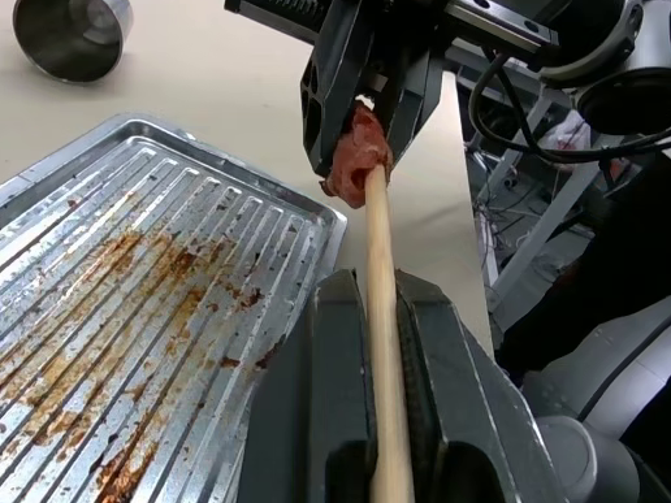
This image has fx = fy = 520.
the point at x=191, y=329 depth value: 0.213 m.
depth reading for the point at x=99, y=78: 0.356 m.
depth reading for the point at x=102, y=295: 0.211 m.
depth at the point at x=125, y=356: 0.193 m.
distance between the point at x=191, y=329 and the point at x=66, y=200: 0.097 m.
